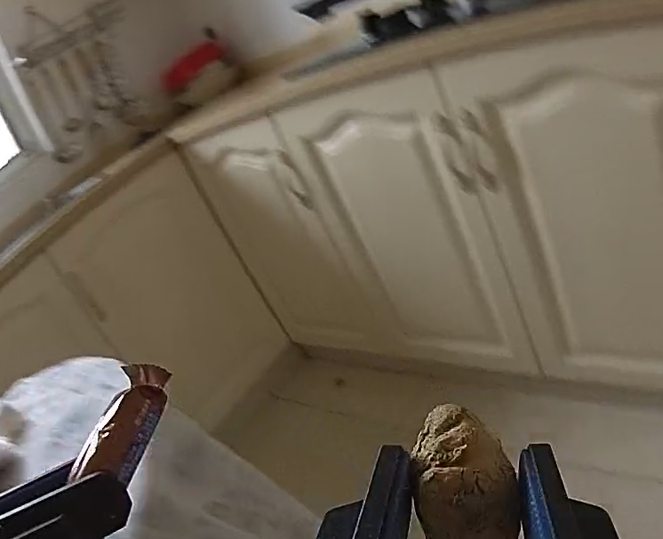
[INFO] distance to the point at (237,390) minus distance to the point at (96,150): -0.24 meters
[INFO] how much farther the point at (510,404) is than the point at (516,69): 0.44 meters
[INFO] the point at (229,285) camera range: 1.49 meters
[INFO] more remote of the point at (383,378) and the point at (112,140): the point at (112,140)
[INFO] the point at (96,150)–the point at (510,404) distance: 1.53 meters
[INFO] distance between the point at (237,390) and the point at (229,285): 0.29 meters
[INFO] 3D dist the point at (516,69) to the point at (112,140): 1.50 meters
